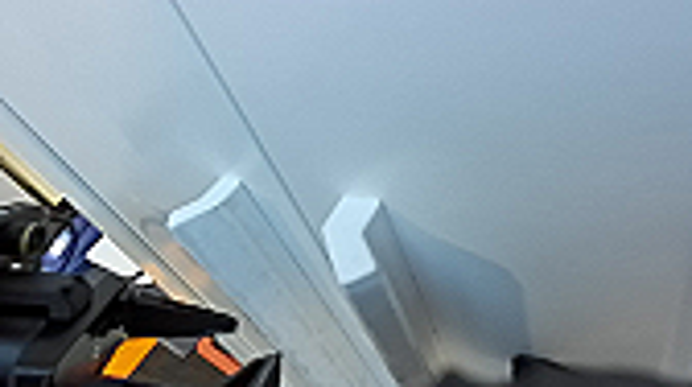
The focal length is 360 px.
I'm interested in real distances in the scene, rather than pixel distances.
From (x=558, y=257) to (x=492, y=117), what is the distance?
0.038 meters

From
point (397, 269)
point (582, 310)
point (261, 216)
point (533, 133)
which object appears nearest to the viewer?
point (533, 133)

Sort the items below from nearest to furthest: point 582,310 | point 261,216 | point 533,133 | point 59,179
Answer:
point 533,133
point 582,310
point 261,216
point 59,179

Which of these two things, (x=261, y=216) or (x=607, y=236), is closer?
(x=607, y=236)

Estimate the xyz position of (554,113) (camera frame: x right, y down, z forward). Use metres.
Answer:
(0.038, -0.014, 0.062)

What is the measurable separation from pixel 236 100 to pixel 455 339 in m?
0.112

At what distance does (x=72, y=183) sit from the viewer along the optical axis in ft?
1.043

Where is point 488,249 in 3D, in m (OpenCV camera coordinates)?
(0.039, 0.013, 0.092)

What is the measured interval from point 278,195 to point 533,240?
8.8 centimetres

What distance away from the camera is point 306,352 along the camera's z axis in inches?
7.24

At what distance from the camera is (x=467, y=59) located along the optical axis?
64 mm

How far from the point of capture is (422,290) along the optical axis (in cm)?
12.1

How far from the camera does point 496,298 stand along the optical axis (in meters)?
0.102

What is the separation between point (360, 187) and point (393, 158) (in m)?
0.018

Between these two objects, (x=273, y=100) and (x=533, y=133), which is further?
(x=273, y=100)

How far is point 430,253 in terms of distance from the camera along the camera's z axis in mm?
106

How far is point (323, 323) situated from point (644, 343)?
0.130m

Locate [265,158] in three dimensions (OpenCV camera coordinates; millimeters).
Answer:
(-24, -13, 125)

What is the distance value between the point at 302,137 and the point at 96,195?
0.984 ft

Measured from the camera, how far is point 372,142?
0.091m

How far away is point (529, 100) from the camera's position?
0.206 ft

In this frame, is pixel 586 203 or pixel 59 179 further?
pixel 59 179

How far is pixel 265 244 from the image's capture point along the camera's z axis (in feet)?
0.512
